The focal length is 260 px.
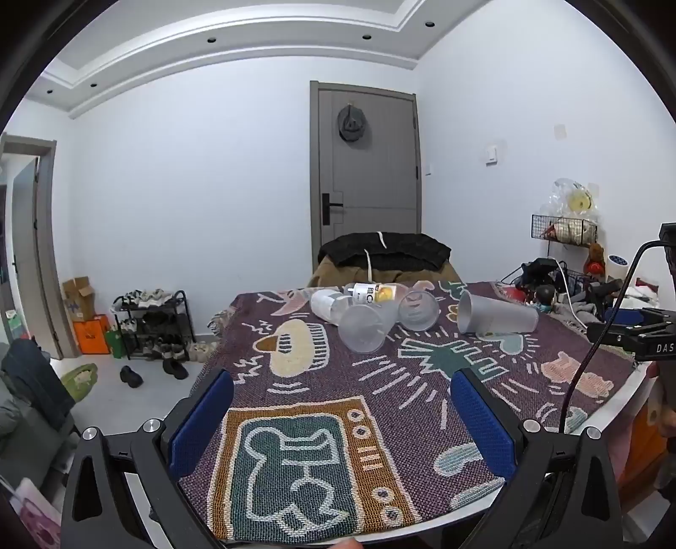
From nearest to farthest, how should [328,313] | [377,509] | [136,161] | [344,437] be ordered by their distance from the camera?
[377,509]
[344,437]
[328,313]
[136,161]

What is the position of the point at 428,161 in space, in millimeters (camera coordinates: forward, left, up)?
(1752, -680, 1020)

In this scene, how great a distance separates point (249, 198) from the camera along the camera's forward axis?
1.707 metres

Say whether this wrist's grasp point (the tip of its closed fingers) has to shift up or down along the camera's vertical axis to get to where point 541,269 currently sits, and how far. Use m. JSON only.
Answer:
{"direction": "up", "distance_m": 0.110}

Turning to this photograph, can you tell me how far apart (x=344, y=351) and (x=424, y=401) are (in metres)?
0.182

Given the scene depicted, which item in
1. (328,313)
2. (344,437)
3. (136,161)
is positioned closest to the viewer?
(344,437)

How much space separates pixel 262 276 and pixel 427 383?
1719mm

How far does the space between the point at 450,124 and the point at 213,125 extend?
1.697 metres

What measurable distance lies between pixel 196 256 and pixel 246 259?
396mm

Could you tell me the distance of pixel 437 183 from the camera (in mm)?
1693

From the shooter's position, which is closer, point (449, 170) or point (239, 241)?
point (449, 170)

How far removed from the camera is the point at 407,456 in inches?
9.03

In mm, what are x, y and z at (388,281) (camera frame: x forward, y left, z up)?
(958, -179, 43)

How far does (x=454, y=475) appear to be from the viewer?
19.4cm

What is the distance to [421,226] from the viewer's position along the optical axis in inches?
79.54

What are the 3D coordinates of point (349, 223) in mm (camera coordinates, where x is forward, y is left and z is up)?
(1907, -66, 524)

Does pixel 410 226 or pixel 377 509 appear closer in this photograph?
pixel 377 509

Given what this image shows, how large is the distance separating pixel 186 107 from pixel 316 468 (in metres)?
2.291

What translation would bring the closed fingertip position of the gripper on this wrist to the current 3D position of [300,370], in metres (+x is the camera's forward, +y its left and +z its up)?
(0.264, 0.062, -0.087)

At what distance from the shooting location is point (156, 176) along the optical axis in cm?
147.0

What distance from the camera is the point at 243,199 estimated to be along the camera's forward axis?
169.9 cm

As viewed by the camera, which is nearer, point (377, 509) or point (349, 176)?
point (377, 509)

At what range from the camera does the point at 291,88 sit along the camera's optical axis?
4.924 ft

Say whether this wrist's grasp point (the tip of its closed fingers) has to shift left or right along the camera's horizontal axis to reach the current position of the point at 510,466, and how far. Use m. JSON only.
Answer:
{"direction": "right", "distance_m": 0.052}

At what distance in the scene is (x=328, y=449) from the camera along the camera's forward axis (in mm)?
243

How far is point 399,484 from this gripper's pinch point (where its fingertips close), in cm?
17.0

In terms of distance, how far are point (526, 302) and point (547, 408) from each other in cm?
49.6
